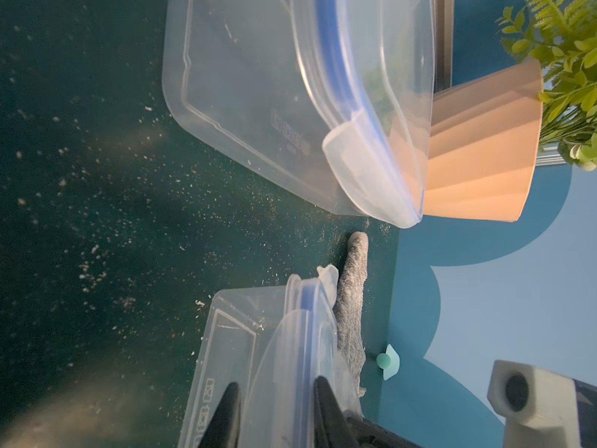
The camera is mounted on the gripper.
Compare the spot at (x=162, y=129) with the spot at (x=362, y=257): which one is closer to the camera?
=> The spot at (x=162, y=129).
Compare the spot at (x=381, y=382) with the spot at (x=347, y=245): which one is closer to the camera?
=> The spot at (x=347, y=245).
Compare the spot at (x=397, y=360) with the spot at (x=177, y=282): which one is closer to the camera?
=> The spot at (x=177, y=282).
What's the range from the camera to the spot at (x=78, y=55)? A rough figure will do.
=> 8 centimetres.
